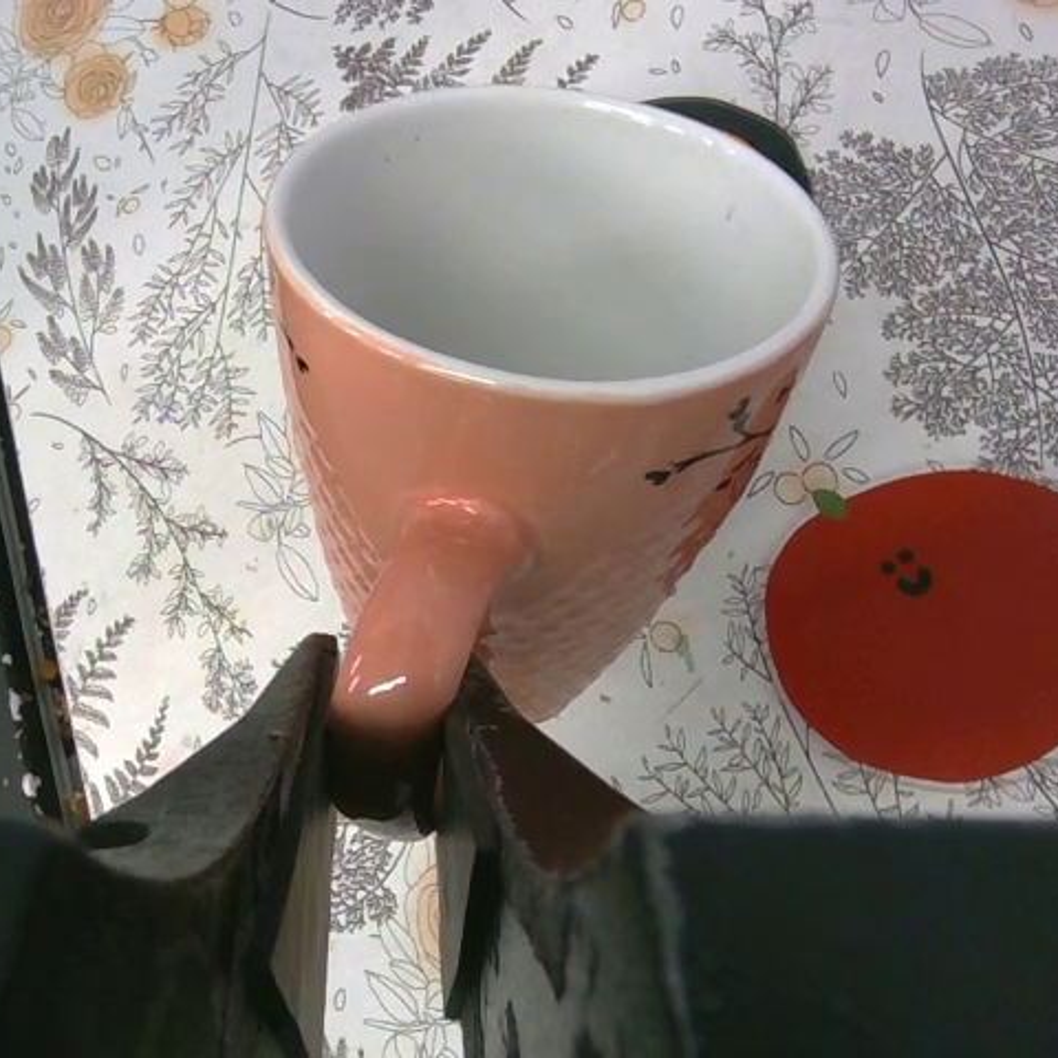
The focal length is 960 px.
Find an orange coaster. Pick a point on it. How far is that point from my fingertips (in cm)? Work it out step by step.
Where the fingertips would meet: at (385, 657), depth ≈ 14.9 cm
Orange coaster: at (948, 596), depth ≈ 24.0 cm
Ahead = object depth - fingertip depth = 24.0 - 14.9 = 9.1 cm
Right of the fingertips ≈ 14.2 cm
Down from the fingertips ≈ -0.4 cm
Distance = √(ahead² + right² + down²) = √(9.1² + 14.2² + (-0.4)²) = 16.9 cm
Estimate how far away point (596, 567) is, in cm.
13.4
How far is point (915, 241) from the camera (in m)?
0.262
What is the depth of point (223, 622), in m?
0.291
